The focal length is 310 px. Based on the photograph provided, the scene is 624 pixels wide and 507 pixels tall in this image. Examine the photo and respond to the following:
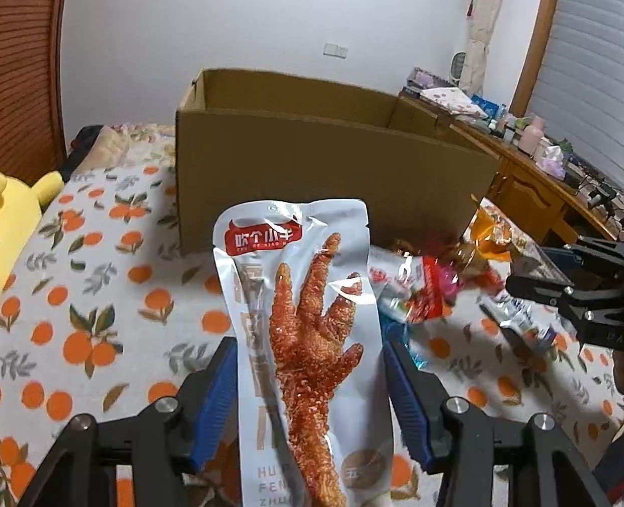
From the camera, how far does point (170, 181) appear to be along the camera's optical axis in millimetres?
331

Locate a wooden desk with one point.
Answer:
(534, 167)

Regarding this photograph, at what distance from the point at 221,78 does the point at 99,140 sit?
72.6cm

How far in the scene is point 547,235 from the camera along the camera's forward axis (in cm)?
111.2

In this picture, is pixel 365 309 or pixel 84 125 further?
pixel 84 125

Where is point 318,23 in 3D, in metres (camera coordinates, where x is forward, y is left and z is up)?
(1.604, -0.036, 1.493)

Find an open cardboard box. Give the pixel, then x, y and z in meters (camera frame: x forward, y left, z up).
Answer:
(327, 167), at (0.227, -0.012, 0.065)

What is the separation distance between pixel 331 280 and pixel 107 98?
2165 millimetres

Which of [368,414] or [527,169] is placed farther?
[527,169]

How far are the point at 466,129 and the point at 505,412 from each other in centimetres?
174.6

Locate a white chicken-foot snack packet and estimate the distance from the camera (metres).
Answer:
(307, 363), 0.107 metres

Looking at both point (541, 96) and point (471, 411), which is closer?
point (471, 411)

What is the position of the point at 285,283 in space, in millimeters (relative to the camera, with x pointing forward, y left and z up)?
(125, 11, -12)

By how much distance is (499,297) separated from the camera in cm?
26.9

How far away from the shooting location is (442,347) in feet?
0.729

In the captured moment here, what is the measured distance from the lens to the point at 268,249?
0.449 ft

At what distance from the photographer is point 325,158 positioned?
22.1cm

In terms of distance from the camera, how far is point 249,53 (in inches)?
64.54

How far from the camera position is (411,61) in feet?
6.291

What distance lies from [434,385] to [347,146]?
0.179 meters

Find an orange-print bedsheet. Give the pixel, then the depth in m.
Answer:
(91, 333), 0.167 m
